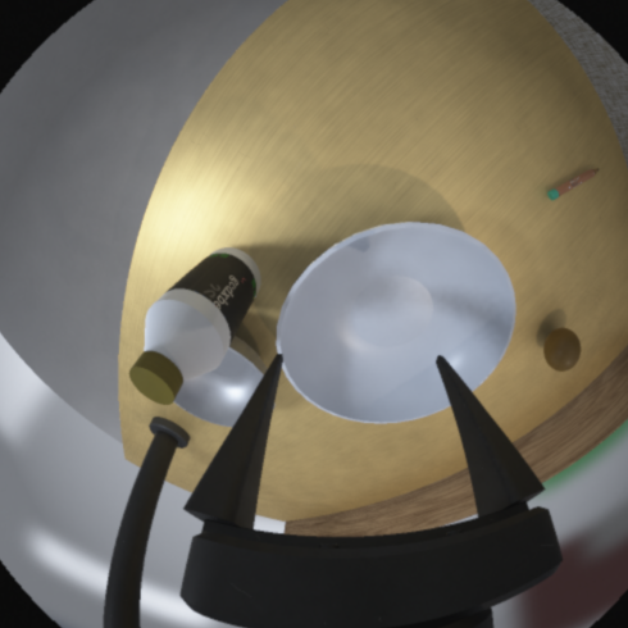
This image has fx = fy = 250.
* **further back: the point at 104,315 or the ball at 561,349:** point at 104,315
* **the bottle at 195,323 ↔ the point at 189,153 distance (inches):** 6
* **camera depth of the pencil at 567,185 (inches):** 5
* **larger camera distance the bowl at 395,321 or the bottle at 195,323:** bowl
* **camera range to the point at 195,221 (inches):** 8
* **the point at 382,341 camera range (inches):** 10
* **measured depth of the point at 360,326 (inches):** 9
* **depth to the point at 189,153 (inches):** 6
